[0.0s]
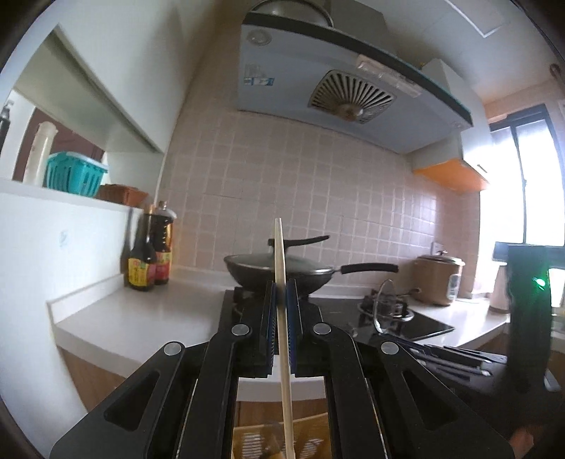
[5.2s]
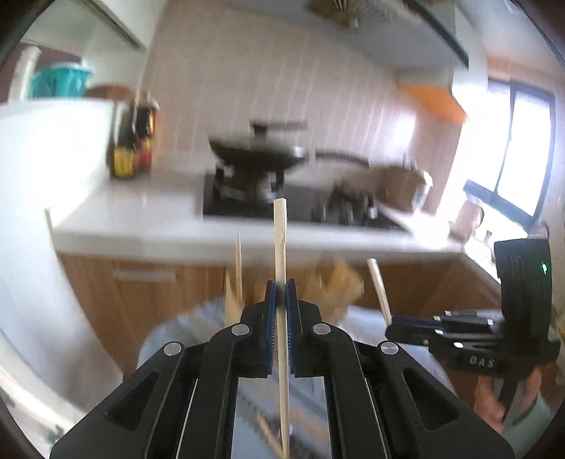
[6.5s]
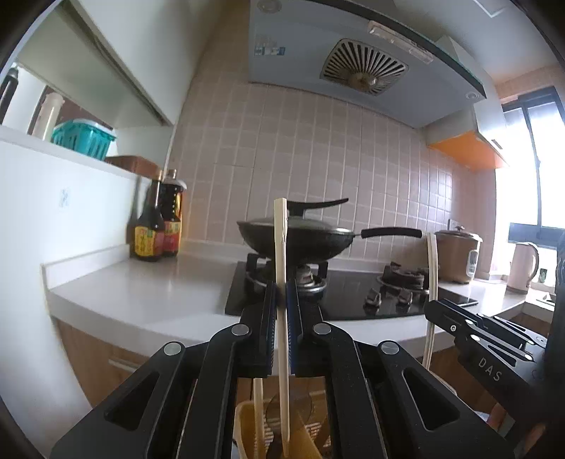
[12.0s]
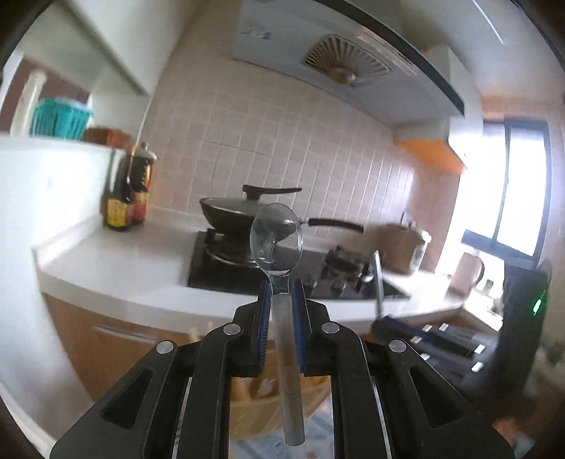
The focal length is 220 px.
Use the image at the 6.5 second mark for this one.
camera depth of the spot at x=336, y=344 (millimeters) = 70
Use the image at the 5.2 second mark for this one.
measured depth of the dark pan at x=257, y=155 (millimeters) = 516
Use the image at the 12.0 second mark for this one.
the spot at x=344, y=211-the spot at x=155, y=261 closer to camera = spot at x=155, y=261
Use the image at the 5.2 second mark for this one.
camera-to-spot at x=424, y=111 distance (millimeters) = 1003
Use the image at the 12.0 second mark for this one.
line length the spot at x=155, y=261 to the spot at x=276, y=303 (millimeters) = 455
